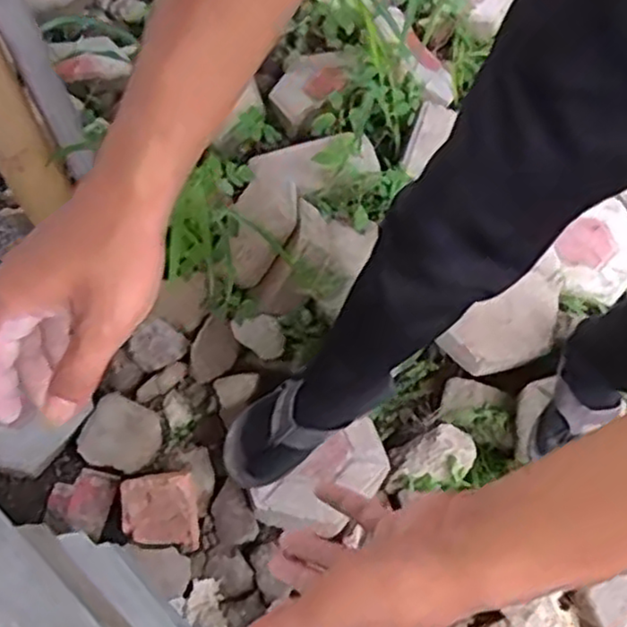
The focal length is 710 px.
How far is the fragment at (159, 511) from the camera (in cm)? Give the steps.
Opposite edges: (183, 470), (183, 551)
Physical size ≈ 10.7 cm
Size in pixels = 551 − 470 = 81 px
Depth = focal length × physical size / size in pixels = 710 × 10.7 / 81 = 93.8 cm
